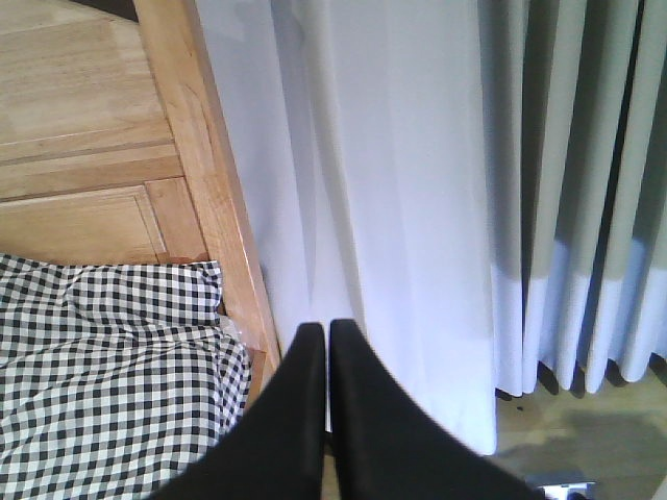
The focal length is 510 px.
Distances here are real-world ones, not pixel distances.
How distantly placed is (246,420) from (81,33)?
730 millimetres

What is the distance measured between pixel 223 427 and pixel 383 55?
0.584m

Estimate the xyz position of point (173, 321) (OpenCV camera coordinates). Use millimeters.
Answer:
(-231, 145, 809)

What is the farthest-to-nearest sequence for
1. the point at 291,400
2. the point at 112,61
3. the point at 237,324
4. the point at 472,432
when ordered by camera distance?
the point at 472,432 → the point at 237,324 → the point at 112,61 → the point at 291,400

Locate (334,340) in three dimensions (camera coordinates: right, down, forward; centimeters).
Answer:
(0.3, 2.3, 10.6)

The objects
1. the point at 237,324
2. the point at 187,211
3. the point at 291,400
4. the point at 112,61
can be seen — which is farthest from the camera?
the point at 237,324

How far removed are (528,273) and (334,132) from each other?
546mm

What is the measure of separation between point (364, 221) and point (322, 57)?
0.875 feet

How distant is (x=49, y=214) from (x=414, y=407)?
84.6 cm

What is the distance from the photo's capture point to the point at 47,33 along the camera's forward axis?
0.681 metres

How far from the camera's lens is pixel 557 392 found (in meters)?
1.257

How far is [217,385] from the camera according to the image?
700 mm

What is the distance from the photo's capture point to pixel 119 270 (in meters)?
0.827

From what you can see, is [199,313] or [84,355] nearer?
[84,355]

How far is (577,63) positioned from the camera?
2.848 feet

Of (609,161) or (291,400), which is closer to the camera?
(291,400)

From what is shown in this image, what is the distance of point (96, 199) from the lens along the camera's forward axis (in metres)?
0.793

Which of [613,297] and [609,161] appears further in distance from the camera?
[613,297]

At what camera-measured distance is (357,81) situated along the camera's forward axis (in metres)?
0.781

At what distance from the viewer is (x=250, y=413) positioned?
0.267ft

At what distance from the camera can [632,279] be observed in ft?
3.626

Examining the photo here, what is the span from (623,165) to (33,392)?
0.998 meters

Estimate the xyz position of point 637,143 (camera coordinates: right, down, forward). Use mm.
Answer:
(548, -148, 906)
